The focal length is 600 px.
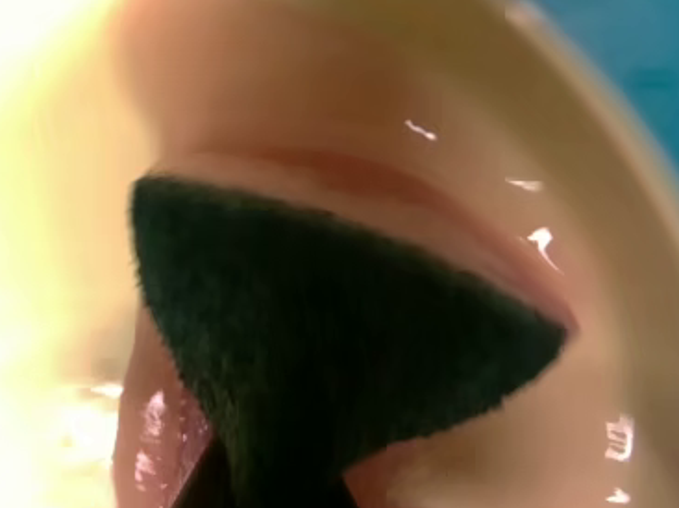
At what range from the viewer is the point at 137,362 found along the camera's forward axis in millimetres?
92

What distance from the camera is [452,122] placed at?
86 millimetres

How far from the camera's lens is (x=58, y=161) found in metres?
0.085

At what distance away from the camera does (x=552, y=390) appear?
0.095m

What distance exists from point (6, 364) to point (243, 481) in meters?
0.049

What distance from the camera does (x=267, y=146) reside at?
8.6 cm

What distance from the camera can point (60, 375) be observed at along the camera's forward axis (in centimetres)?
9.3

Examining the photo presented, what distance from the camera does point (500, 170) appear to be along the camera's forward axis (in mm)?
88

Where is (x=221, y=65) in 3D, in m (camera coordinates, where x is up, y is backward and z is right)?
(0.027, -0.083, -0.017)

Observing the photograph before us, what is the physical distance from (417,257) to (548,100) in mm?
27

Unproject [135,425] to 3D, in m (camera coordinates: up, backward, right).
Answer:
(-0.028, -0.094, -0.033)

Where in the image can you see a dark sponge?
(322, 340)

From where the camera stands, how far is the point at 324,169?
8.7 centimetres

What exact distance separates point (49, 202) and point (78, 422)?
0.037 metres
